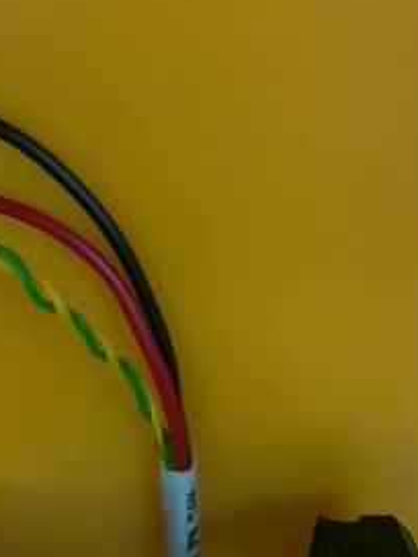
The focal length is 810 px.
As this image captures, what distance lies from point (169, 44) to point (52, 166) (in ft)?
0.06

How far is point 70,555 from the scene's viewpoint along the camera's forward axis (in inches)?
4.52

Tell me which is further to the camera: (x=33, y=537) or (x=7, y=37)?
(x=33, y=537)

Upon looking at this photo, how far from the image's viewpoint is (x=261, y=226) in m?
0.10

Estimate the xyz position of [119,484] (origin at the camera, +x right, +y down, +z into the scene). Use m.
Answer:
(-0.012, 0.026, 0.110)

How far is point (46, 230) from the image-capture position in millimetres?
93

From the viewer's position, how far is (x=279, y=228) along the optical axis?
9.5 centimetres

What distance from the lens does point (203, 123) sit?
0.09m

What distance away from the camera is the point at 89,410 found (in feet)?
0.34

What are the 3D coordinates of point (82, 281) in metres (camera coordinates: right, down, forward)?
(-0.015, 0.000, 0.097)

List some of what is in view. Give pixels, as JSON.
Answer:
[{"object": "cables", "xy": [181, 433]}]

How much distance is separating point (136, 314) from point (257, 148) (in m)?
0.03

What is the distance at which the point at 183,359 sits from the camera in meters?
0.10

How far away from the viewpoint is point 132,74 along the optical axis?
8.6 cm

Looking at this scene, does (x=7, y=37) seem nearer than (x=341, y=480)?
Yes

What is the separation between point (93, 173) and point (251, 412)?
37 millimetres

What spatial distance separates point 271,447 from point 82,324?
2.9 cm

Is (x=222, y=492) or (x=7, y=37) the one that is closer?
(x=7, y=37)
